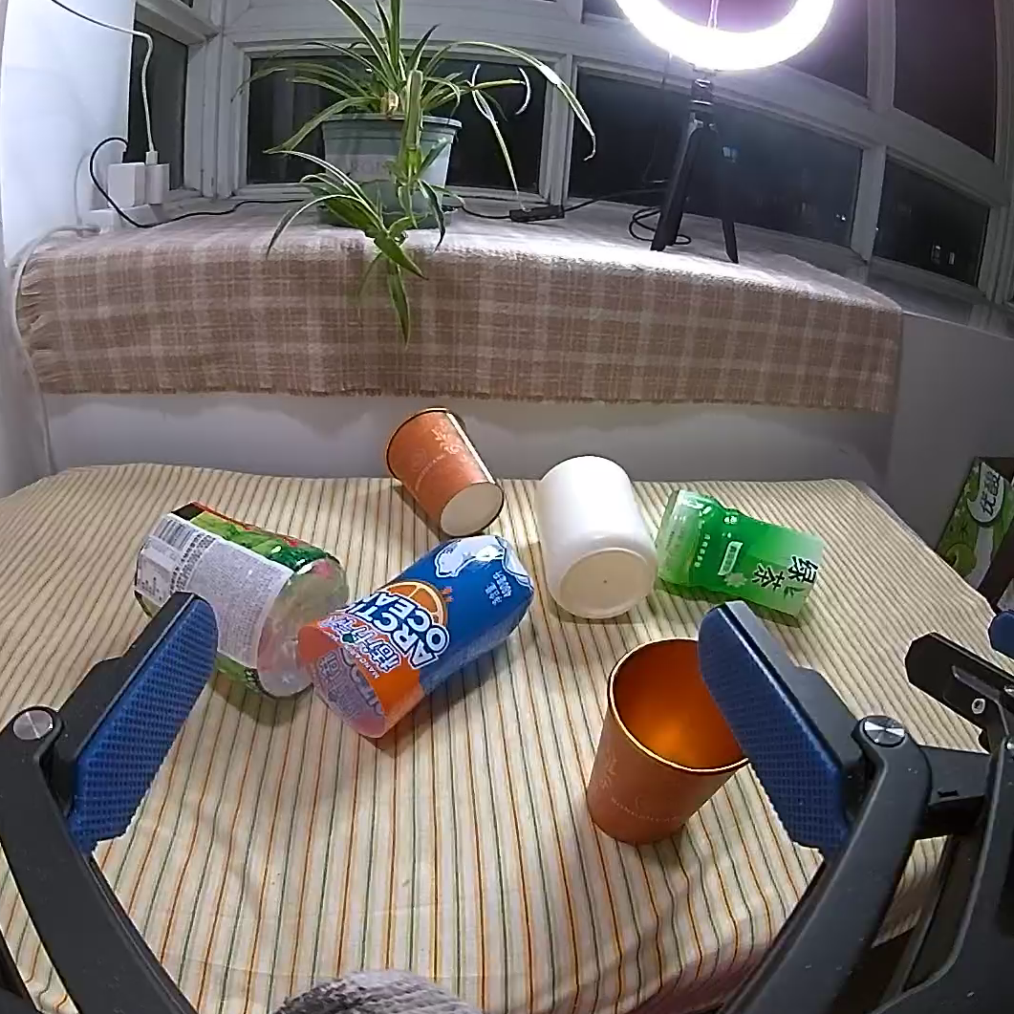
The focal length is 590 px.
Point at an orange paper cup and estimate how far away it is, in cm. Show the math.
Pixel: (431, 455)
Edges: (404, 421), (489, 523)
Span in the image = sqrt((489 - 404)^2 + (523 - 421)^2) = 133 px
Real span ≈ 10.0 cm
Depth = focal length * real span / span in the image = 590 * 10.0 / 133 = 44.4 cm
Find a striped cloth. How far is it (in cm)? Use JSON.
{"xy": [553, 312], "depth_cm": 48.8}
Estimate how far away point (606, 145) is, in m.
1.127
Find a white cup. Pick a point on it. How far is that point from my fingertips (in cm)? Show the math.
Where the fingertips would meet: pixel (451, 590), depth ≈ 13.1 cm
White cup: pixel (595, 541), depth ≈ 33.1 cm
Forward = object depth - fingertip depth = 33.1 - 13.1 = 20.0 cm
Right of the fingertips ≈ 8.3 cm
Down from the fingertips ≈ 2.6 cm
Distance = sqrt(forward^2 + right^2 + down^2) = sqrt(20.0^2 + 8.3^2 + 2.6^2) = 21.8 cm
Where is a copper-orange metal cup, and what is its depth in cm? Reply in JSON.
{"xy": [654, 791], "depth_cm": 18.7}
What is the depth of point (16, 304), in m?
0.429
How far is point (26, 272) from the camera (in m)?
0.426
